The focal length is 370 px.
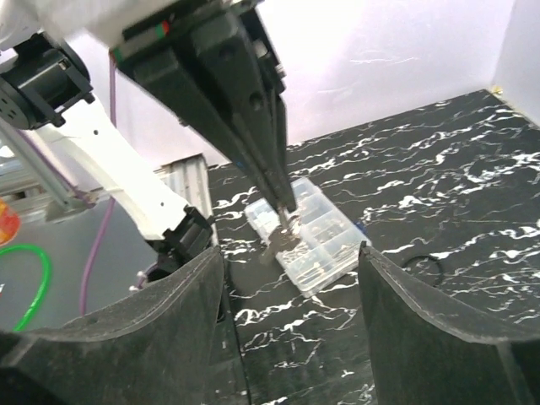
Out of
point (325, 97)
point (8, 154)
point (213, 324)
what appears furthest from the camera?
point (8, 154)

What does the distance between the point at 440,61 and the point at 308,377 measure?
730 millimetres

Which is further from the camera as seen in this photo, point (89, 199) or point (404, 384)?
point (89, 199)

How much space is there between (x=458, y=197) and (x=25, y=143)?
31.52 inches

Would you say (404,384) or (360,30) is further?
(360,30)

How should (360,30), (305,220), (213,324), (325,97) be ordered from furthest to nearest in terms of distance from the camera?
(325,97) → (360,30) → (305,220) → (213,324)

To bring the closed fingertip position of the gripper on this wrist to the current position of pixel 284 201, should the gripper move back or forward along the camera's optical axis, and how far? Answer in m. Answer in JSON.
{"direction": "forward", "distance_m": 0.083}

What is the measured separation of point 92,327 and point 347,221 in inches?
21.94

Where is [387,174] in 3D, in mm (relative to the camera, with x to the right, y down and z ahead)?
(236, -57, 719)

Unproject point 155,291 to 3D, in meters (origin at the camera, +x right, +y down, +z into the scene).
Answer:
(-0.030, 0.023, 0.097)

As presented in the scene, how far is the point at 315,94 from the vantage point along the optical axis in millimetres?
808

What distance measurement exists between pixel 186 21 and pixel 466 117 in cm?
79.9

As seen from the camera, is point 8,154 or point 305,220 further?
point 8,154

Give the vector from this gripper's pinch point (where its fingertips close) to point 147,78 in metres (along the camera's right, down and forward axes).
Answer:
(-0.057, -0.075, 0.019)

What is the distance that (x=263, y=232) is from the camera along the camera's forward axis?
25.08 inches

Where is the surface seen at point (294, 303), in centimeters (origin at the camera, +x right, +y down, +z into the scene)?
(3.9, 15.7, 56.7)

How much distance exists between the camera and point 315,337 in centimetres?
52.4

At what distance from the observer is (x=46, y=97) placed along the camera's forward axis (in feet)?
1.30

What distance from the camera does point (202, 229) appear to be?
547mm

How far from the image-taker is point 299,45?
724 millimetres

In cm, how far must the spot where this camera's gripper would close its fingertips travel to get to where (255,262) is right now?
49.3

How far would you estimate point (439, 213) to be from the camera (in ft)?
2.07

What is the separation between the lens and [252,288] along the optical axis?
600 mm

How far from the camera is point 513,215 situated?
60.0 cm

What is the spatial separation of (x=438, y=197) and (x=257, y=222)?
335 mm

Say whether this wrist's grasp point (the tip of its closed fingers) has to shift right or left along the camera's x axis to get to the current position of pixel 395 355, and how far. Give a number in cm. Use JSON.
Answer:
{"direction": "right", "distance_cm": 3.0}

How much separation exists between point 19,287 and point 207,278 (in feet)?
2.38
